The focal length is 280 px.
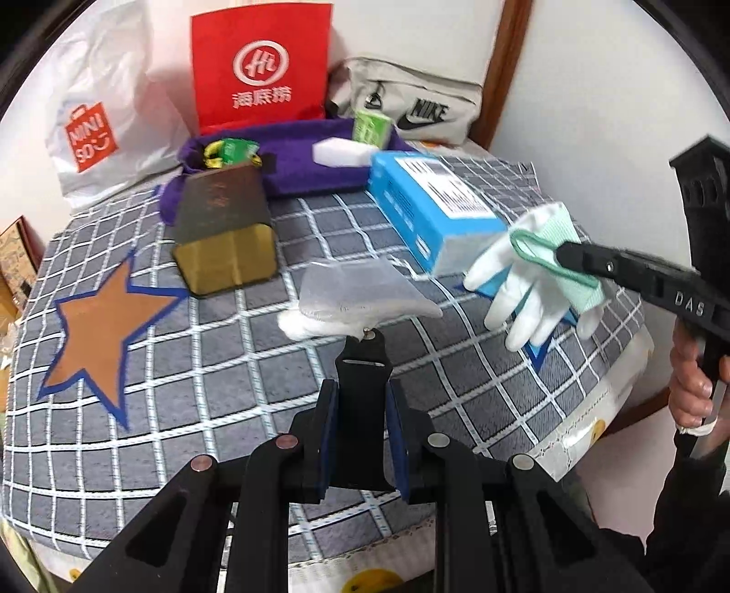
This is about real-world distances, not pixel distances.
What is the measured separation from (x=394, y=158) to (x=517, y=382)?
26.1 centimetres

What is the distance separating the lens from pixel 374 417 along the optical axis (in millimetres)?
118

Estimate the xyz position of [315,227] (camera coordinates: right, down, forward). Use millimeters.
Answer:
(-47, -93, 278)

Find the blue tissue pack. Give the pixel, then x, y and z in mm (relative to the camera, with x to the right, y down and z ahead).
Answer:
(434, 205), at (66, -100, 233)

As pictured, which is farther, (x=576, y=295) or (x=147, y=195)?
(x=147, y=195)

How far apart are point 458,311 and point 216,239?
20.3cm

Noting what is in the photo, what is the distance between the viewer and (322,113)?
0.405m

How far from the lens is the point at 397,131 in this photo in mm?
458

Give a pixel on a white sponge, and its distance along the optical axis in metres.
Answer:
[342, 153], 0.325 metres

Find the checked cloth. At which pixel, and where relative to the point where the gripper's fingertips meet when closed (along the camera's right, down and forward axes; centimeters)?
(205, 374), offset (-10.9, 0.6, 4.3)

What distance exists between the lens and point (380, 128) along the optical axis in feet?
1.135

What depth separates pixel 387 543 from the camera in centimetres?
12.9

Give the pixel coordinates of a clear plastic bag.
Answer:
(361, 292)

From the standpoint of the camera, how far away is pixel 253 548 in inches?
1.56

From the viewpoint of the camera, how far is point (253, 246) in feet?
0.640

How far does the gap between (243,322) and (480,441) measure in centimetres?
19.6

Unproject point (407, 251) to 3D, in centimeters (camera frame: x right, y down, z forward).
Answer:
(4.7, -6.6, 27.4)

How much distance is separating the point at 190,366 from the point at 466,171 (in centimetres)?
50.9

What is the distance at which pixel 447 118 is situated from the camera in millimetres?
456

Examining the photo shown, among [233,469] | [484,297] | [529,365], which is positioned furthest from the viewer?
[484,297]

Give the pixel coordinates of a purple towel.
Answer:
[297, 169]

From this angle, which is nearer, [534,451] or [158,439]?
[158,439]

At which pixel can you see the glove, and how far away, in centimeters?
(525, 292), 18.2 centimeters
